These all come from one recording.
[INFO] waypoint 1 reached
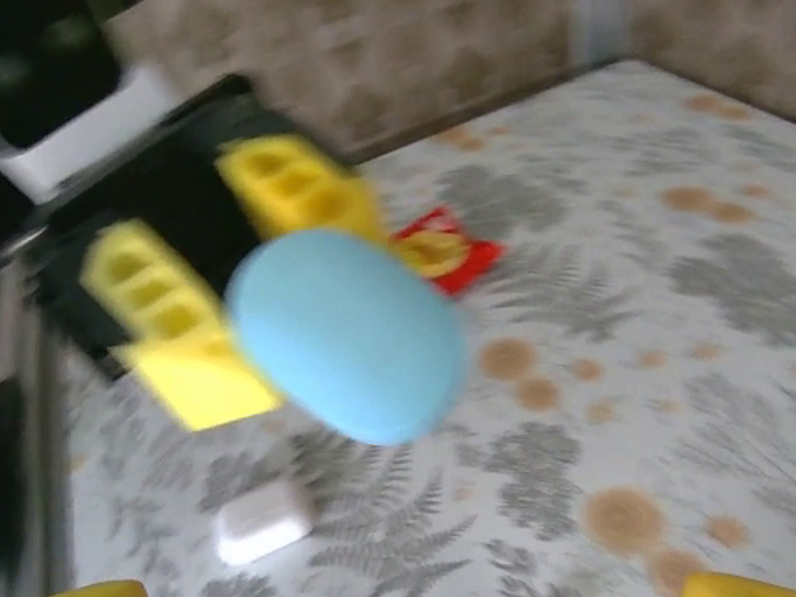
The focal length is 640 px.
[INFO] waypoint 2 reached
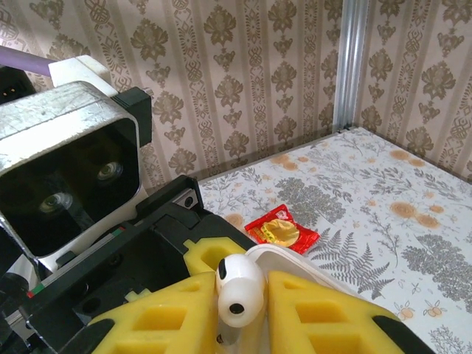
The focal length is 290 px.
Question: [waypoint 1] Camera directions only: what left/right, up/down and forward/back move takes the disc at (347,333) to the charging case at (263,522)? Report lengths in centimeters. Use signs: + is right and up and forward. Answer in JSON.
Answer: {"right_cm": -7, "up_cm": -10, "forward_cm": 24}

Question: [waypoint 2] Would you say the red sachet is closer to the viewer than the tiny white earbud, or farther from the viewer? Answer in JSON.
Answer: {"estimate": "farther"}

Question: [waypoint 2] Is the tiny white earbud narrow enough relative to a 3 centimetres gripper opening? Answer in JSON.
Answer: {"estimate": true}

